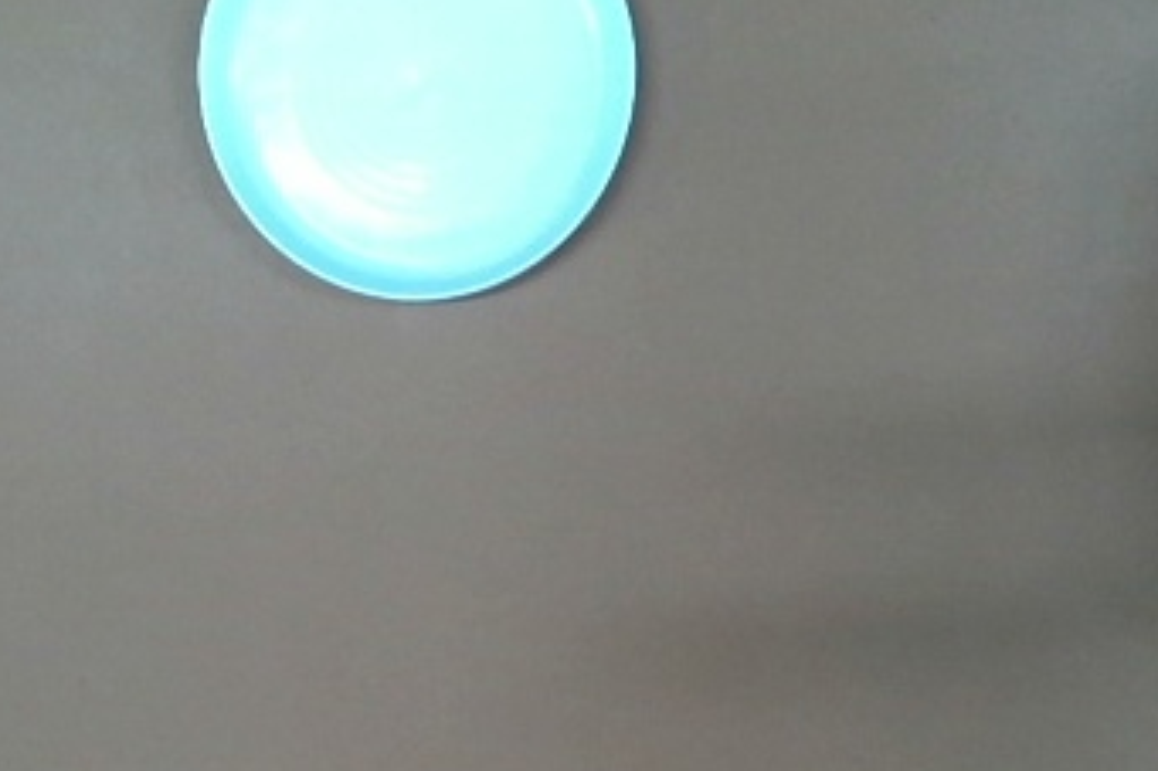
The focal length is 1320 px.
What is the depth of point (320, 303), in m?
0.592
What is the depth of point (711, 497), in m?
0.598
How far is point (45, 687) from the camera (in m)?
0.636
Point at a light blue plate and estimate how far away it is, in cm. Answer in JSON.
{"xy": [415, 28], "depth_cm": 56.0}
